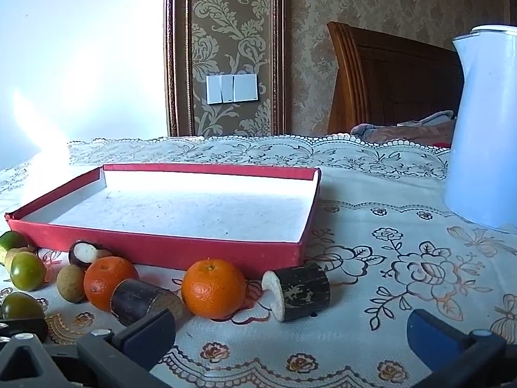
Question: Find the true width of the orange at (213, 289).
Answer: 1.7 inches

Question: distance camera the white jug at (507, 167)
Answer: 13.0 inches

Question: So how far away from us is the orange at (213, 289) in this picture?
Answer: 8.5 inches

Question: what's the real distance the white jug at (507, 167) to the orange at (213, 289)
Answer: 12.8 inches

